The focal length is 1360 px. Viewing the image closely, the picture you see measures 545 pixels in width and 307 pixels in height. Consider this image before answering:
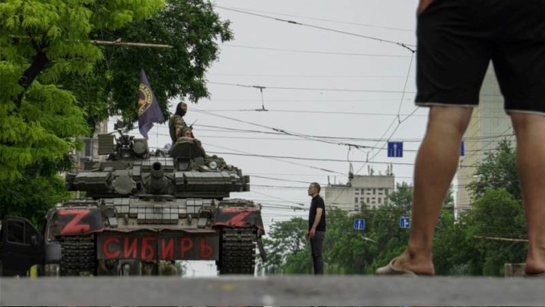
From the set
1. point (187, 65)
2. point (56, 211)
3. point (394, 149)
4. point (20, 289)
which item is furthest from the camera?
point (394, 149)

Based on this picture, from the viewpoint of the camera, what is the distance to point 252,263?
19688mm

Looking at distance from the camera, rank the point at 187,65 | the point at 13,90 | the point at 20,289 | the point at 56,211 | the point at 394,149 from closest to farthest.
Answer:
the point at 20,289 → the point at 56,211 → the point at 13,90 → the point at 187,65 → the point at 394,149

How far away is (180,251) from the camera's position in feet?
63.5

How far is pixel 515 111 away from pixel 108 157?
17.7 m

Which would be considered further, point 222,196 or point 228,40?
point 228,40

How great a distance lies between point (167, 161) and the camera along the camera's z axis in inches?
857

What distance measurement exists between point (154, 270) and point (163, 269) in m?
0.15

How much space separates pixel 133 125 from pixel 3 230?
20.9 m

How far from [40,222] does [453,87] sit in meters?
30.4

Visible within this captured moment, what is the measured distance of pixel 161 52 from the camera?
41.8 m

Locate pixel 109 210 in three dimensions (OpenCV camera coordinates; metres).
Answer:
(-2.34, 0.82, 19.53)

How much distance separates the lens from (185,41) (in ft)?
143

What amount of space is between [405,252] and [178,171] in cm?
1654

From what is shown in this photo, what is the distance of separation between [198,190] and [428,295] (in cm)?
1772

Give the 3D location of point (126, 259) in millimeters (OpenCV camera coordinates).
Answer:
(-2120, 1537, 19734)

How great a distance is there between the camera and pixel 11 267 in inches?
901

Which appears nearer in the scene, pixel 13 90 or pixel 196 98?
pixel 13 90

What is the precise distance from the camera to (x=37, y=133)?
86.3 ft

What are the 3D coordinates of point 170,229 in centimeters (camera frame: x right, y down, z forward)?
(-144, 107, 1917)

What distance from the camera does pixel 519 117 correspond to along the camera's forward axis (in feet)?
17.0

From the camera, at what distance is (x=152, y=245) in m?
19.3

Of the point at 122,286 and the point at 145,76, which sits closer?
the point at 122,286
